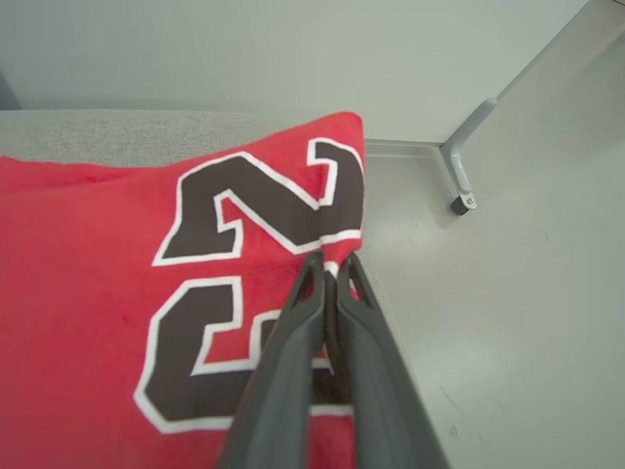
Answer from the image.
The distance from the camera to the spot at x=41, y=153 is 23.9 centimeters.
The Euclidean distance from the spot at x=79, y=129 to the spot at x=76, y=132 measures 0.4 centimeters.
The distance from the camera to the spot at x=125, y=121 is 26.8 centimeters.
